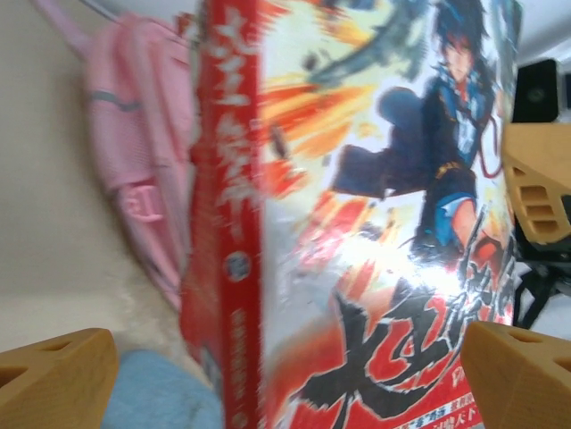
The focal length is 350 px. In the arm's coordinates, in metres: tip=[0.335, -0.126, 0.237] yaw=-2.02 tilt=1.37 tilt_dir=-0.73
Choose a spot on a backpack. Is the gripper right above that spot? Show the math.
Backpack: pixel (137, 64)
Where the gripper would land: (275, 349)
Offset right in the picture: about -0.047 m
Offset up in the picture: about 0.324 m
Picture right, in the arm's axes = (cos(yaw), sin(yaw)) = (cos(-2.02), sin(-2.02)) = (-0.434, -0.901)
Picture up, in the arm's axes = (-sin(yaw), cos(yaw)) = (0.901, -0.434)
Move = offset right * picture right + offset up * picture up = -0.047 * (-0.434, -0.901) + 0.324 * (0.901, -0.434) = (0.312, -0.098) m
New position = tip + move = (0.335, -0.126) + (0.312, -0.098) = (0.647, -0.224) m
Distance to move = sqrt(0.312^2 + (-0.098)^2) = 0.327 m
Lined up (within 0.02 m)? 0.327 >= 0.02, so no
